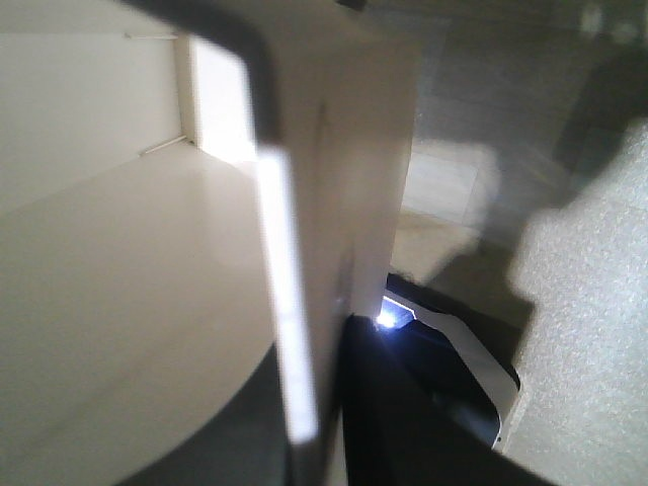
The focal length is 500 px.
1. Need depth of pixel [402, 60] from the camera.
15.2 centimeters
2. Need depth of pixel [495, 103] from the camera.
76.9 centimeters
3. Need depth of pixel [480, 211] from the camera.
81.9 centimeters
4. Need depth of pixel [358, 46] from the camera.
10.4 centimeters
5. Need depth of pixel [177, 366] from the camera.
27.1 centimeters
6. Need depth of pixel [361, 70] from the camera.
10.7 centimeters
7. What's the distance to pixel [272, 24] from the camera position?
7.8 centimeters
